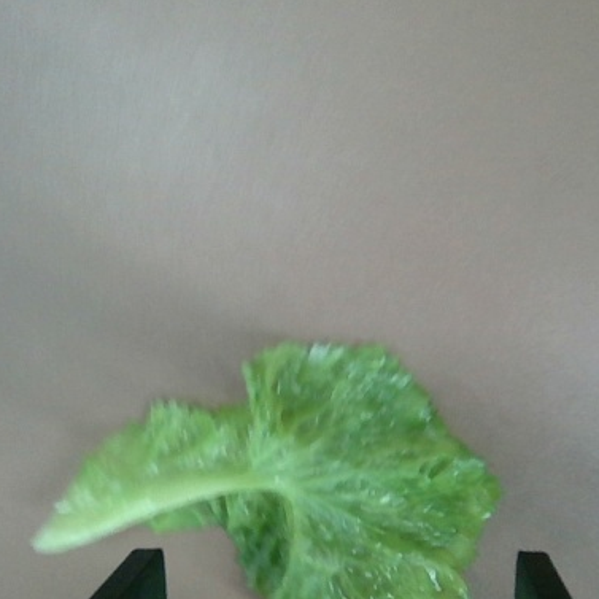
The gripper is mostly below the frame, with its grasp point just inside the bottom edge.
> In this image, how far are the gripper's fingertips from the lettuce at 328,499?
7.7 centimetres.
